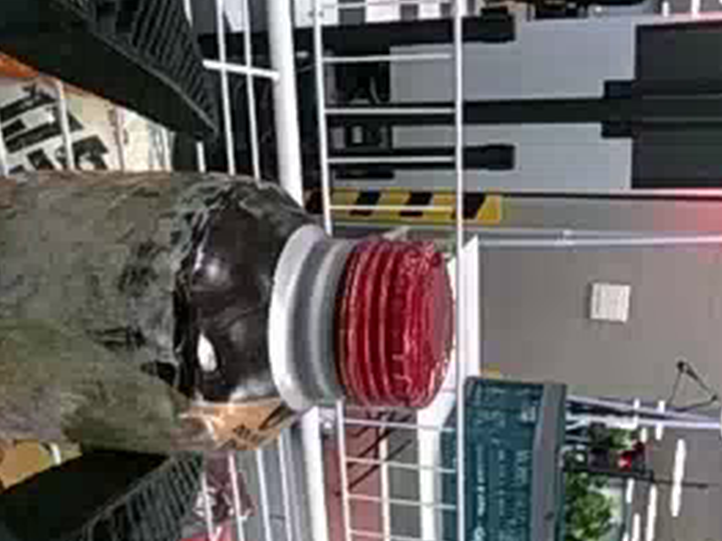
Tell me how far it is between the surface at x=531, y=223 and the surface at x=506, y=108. 84.0 cm
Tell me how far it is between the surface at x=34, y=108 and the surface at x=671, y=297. 186.9 cm
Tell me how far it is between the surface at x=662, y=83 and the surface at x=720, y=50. 15.4 cm
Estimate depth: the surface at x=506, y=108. 116.8 cm
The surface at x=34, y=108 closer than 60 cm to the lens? yes
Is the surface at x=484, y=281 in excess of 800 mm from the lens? yes
